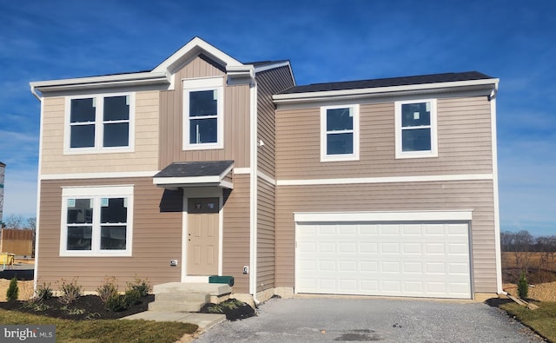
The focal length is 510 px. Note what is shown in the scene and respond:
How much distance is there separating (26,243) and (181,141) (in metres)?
28.4

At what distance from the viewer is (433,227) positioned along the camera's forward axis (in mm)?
13398

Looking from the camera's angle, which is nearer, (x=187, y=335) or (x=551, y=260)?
(x=187, y=335)

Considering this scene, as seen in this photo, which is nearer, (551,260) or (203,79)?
(203,79)

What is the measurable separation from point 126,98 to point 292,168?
4929mm

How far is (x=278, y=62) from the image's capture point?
15.3m

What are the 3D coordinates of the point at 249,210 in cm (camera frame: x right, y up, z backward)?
(-68, -95, -1237)

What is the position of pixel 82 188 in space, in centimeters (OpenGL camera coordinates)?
(-520, -46, -1359)

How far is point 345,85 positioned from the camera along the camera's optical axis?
15219 mm

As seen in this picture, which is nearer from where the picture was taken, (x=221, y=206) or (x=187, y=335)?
(x=187, y=335)

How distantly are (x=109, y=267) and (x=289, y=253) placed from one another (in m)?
4.79

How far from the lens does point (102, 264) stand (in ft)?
43.3

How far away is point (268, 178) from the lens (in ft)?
44.9

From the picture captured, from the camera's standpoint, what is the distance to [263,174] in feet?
43.5

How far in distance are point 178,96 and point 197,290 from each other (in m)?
5.07

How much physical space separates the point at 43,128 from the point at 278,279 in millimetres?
7701

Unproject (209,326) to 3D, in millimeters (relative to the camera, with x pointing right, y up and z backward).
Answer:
(-1242, -2815, -9281)

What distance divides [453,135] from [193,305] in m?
7.96

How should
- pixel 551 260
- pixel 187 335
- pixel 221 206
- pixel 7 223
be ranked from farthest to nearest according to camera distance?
pixel 7 223, pixel 551 260, pixel 221 206, pixel 187 335

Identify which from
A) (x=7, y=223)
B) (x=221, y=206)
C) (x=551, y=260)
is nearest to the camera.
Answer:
(x=221, y=206)

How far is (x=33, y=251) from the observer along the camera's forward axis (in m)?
37.2

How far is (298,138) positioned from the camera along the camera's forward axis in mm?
14570

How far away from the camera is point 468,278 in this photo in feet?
42.5
